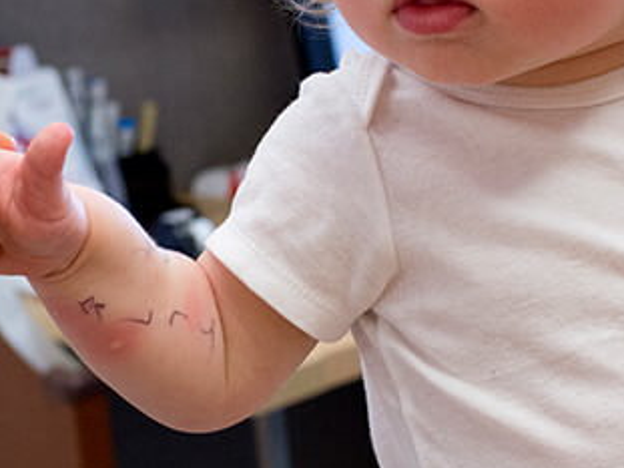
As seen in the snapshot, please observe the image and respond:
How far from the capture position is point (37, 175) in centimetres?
86

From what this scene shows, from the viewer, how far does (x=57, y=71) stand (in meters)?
2.77

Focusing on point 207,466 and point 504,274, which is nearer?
point 504,274

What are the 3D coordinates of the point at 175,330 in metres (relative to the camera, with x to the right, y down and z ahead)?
(-0.08, 0.06, 0.93)

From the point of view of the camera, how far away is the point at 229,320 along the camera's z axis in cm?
96

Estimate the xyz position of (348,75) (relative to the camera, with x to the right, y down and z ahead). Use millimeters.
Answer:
(23, -102, 977)

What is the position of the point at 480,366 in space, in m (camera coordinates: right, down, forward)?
(0.10, 0.08, 0.94)

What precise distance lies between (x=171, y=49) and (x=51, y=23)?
0.81 ft

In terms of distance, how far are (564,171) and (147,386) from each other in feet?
0.95

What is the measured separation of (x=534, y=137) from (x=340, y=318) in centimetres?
17

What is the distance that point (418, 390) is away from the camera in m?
0.96

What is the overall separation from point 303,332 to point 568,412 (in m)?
0.18

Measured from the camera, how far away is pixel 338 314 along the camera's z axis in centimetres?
95

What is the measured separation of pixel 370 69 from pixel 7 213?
0.81 feet

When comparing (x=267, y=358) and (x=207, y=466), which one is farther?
(x=207, y=466)

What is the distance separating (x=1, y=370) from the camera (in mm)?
2378

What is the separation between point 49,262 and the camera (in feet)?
3.00

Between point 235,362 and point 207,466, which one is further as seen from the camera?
point 207,466

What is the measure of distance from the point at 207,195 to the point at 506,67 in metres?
1.94

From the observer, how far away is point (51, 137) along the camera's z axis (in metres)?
0.85

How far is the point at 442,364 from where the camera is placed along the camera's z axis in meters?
0.95
